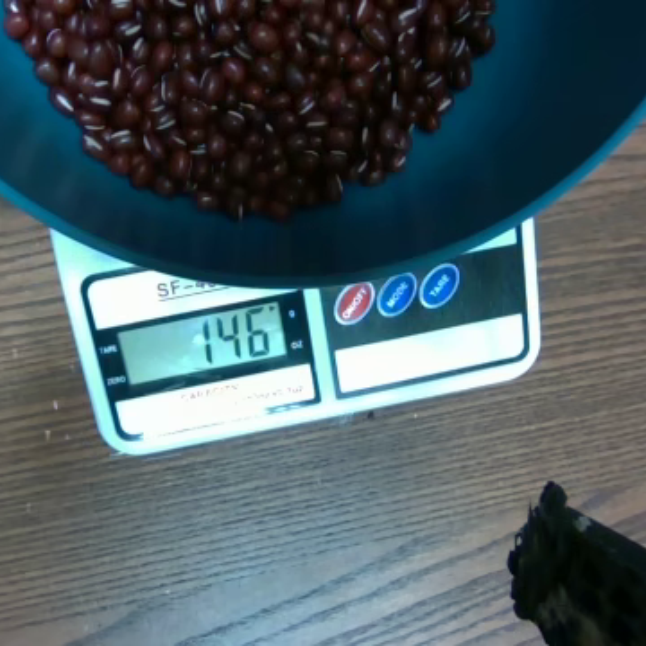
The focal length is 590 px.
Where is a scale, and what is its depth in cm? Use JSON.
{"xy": [216, 361], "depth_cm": 19.0}
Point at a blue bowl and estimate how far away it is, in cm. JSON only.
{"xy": [580, 69], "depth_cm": 12.4}
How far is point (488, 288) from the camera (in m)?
0.193
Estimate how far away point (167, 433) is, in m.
0.195
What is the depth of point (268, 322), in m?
0.189
